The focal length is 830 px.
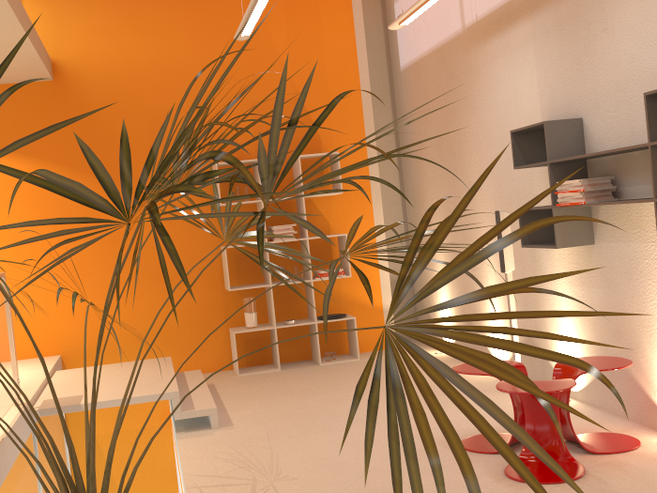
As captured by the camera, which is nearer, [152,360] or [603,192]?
[603,192]

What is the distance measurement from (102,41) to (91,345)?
2.90 meters

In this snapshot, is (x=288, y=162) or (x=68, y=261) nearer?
(x=288, y=162)

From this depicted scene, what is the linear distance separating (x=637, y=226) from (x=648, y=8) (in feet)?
3.90

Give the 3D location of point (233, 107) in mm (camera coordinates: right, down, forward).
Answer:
(-935, -1363, 8099)

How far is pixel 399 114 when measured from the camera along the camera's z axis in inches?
342

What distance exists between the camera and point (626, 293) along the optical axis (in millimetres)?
5008

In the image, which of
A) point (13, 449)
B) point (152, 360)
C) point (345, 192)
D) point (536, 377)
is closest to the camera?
point (13, 449)

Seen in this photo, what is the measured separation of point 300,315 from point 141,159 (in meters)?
2.18

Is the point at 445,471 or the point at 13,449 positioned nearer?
the point at 445,471

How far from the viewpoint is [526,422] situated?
4.54 metres

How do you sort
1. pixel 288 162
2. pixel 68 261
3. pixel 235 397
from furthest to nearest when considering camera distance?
1. pixel 68 261
2. pixel 235 397
3. pixel 288 162

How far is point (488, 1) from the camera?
250 inches

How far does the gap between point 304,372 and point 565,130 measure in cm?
348

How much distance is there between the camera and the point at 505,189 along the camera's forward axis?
253 inches

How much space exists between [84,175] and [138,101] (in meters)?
0.87

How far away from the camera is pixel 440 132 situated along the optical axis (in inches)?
300

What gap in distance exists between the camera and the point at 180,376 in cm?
719

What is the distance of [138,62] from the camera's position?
7.89 m

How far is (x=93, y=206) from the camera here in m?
1.98

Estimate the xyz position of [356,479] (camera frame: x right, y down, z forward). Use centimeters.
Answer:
(14, 123, 445)

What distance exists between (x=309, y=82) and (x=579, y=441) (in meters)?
3.21

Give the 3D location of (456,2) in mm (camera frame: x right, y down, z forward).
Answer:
(1054, -2017, 6933)
